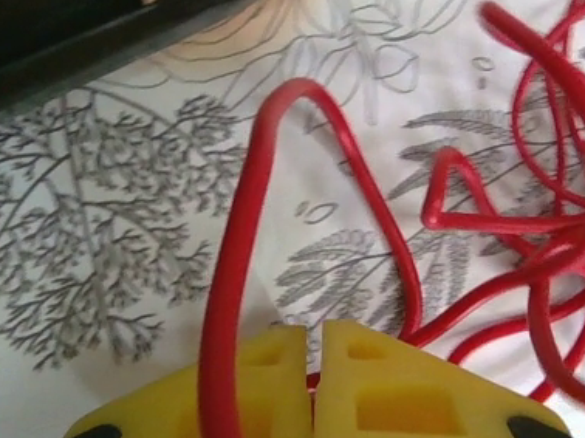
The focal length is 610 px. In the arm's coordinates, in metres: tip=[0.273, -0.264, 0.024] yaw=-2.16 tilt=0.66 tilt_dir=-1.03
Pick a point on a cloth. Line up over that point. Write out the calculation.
Cloth: pixel (19, 279)
Where the gripper would land: (295, 343)
Offset right in the image ≈ -0.044 m
Offset up in the image ≈ 0.013 m
Image right, in the arm's axes = (cos(yaw), sin(yaw)) = (cos(-2.16), sin(-2.16)) = (-0.556, -0.831)
Image up, in the arm's axes = (-sin(yaw), cos(yaw)) = (0.831, -0.556)
Move = offset right · image right + offset up · image up = -0.044 · (-0.556, -0.831) + 0.013 · (0.831, -0.556) = (0.035, 0.029) m
Target = tip + move = (0.273, -0.264) + (0.035, 0.029) = (0.308, -0.235) m
Length of the move = √(0.035² + 0.029²) = 0.045 m
Lined up to begin with (within 0.02 m)? 0.045 ≥ 0.02, so no
